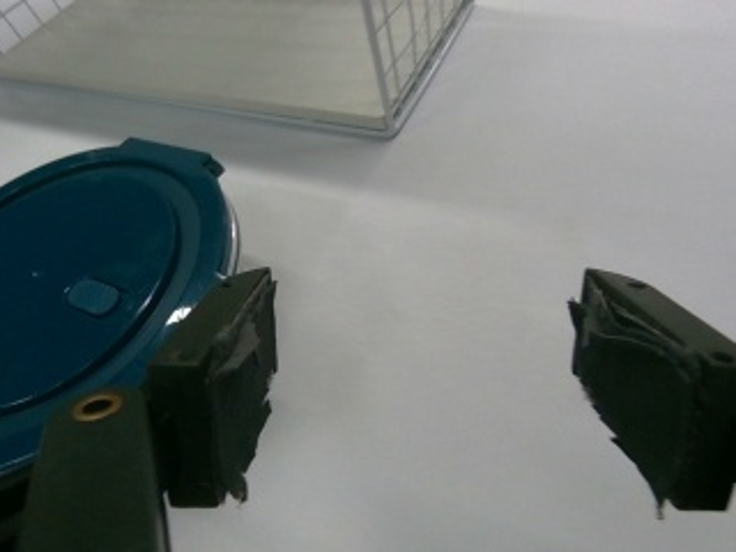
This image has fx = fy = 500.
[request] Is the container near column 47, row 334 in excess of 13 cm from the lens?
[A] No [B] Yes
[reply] [B] Yes
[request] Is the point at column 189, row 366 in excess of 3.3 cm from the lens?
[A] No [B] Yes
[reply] [B] Yes
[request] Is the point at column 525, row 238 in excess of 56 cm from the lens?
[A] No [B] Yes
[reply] [A] No
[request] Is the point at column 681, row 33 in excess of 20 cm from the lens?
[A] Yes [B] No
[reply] [A] Yes
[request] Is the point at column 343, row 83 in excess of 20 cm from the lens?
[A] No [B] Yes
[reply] [B] Yes
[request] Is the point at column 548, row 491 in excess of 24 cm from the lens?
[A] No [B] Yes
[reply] [A] No
